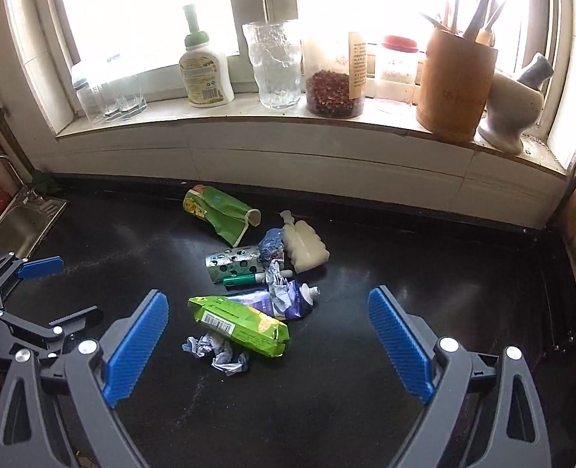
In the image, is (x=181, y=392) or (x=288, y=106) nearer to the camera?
(x=181, y=392)

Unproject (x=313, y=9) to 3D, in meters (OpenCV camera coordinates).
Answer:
(0.045, -0.326, 0.278)

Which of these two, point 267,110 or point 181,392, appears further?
point 267,110

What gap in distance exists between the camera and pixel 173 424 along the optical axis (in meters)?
0.246

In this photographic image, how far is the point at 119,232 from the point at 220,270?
0.266 meters

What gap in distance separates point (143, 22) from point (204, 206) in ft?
1.268

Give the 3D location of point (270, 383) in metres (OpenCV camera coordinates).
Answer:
(-0.018, 0.184, 0.286)

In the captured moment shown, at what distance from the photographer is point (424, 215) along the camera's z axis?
0.385 meters

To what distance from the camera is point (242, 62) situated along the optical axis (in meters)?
0.348

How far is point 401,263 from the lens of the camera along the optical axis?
1.246 ft

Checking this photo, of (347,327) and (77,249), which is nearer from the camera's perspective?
(347,327)

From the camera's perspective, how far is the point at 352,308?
34.2cm

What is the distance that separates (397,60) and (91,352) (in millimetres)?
397

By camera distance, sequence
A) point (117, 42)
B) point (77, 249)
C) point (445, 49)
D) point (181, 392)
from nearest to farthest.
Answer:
1. point (445, 49)
2. point (181, 392)
3. point (117, 42)
4. point (77, 249)

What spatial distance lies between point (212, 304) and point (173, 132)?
28.9 cm

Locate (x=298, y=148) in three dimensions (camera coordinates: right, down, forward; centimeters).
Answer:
(1.6, -12.3, 36.6)

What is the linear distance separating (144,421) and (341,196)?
45.0 cm

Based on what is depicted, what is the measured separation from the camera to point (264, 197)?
0.440 m

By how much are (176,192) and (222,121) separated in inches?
7.77

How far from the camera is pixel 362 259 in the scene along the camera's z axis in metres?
0.390

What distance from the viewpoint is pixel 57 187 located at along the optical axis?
575 mm

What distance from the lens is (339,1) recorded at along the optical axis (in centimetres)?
26.3

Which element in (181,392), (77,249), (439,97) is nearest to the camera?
(439,97)
